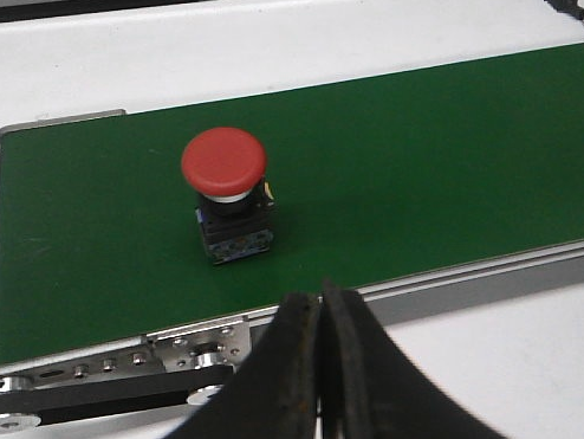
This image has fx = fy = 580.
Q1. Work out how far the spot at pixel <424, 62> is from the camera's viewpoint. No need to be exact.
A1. It's about 0.49 m away.

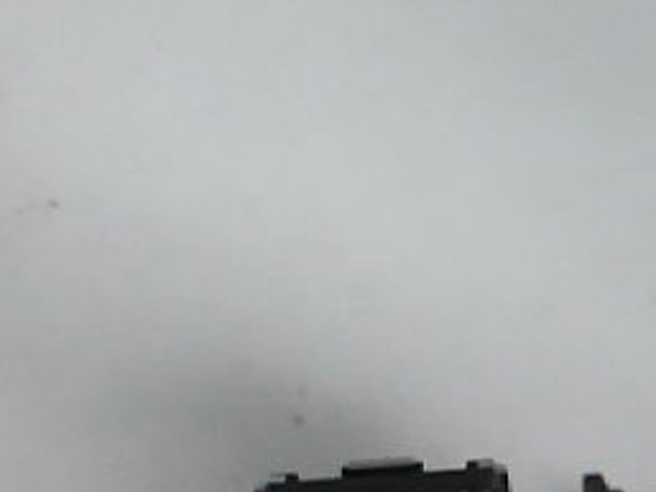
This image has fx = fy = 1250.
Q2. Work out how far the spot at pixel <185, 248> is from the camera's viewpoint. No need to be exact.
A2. It's about 0.27 m away.

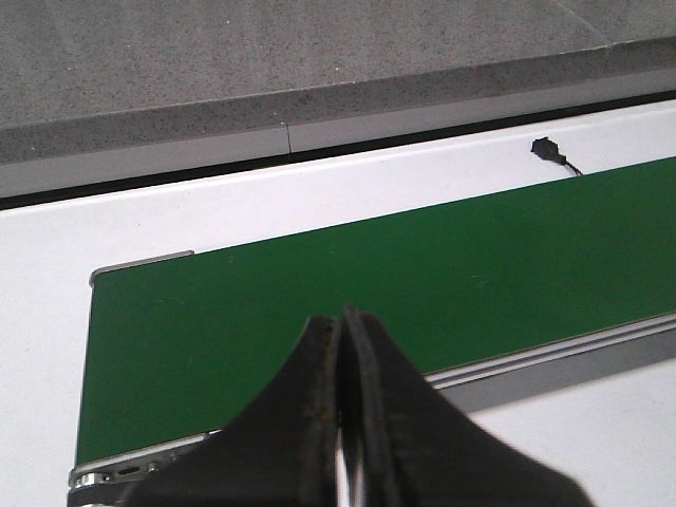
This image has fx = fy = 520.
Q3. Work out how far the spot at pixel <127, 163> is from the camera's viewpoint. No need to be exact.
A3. It's about 0.56 m away.

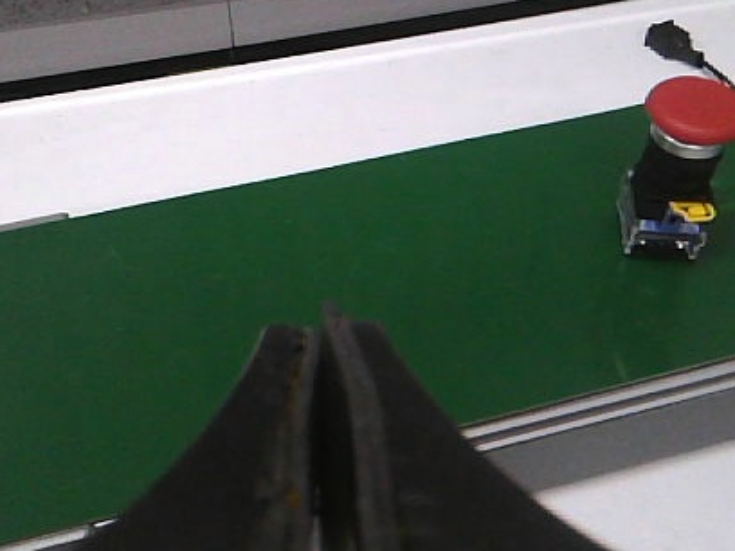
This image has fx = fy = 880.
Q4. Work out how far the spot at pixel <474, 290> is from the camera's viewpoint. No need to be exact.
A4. It's about 0.38 m away.

